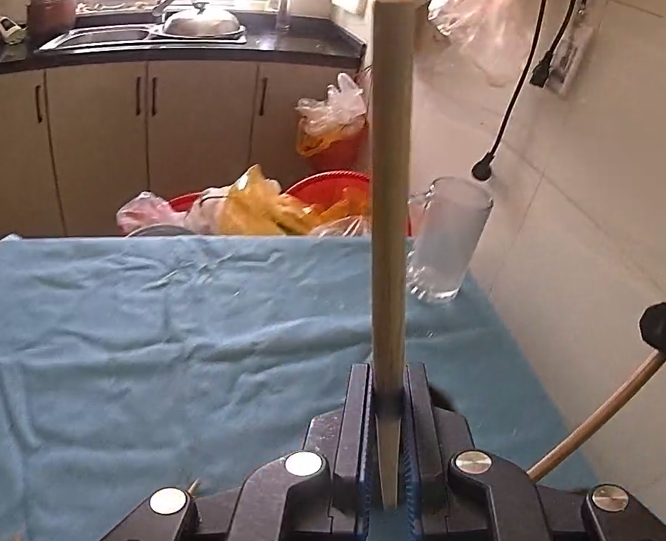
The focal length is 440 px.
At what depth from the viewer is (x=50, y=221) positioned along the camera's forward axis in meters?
1.426

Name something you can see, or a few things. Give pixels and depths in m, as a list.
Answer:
- blue cloth (120, 359): 0.417 m

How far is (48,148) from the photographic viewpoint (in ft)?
4.111

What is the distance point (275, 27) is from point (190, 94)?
1.825ft

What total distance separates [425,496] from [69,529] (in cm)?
35.4

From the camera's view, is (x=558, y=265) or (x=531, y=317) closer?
(x=558, y=265)

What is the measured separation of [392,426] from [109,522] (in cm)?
31.6

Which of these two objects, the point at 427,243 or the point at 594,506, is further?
the point at 427,243

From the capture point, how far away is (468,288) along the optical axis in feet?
1.992

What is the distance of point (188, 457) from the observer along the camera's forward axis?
1.154 ft

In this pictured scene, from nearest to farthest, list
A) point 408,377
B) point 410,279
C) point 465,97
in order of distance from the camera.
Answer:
point 408,377
point 410,279
point 465,97

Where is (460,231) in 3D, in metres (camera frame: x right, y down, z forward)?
(0.153, -0.047, 0.511)

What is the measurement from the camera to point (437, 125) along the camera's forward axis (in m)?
0.909

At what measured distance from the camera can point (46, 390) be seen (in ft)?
1.194

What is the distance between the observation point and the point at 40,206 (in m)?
1.374

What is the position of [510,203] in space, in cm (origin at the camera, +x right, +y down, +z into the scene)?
(29.7, -11.4, 69.3)

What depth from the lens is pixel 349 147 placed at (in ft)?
4.263

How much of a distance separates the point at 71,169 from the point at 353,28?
112.3 centimetres
